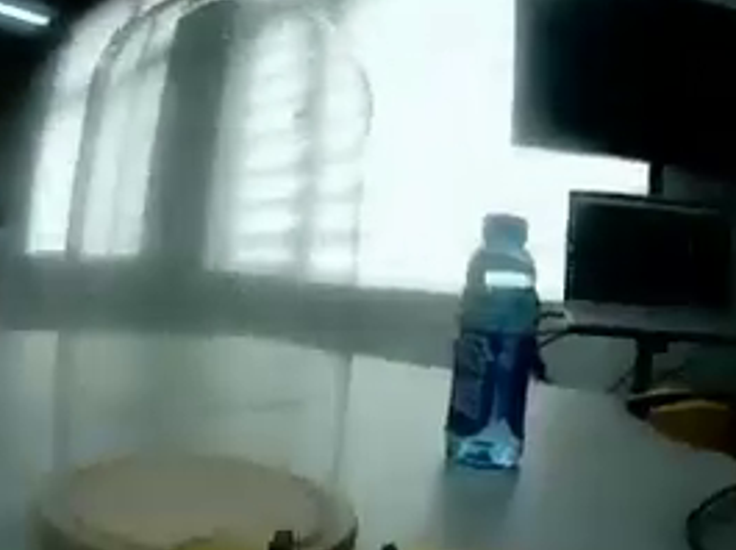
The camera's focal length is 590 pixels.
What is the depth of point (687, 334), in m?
0.83
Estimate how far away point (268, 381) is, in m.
0.27
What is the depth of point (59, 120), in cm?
364.9
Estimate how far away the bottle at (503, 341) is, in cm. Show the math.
Real size ≈ 6.6 cm
Edge pixels: (456, 336), (533, 345)
Apparent size = sqrt((533 - 456)^2 + (345 - 336)^2) = 78 px
Depth = focal length * real size / apparent size = 590 * 6.6 / 78 = 49.9 cm
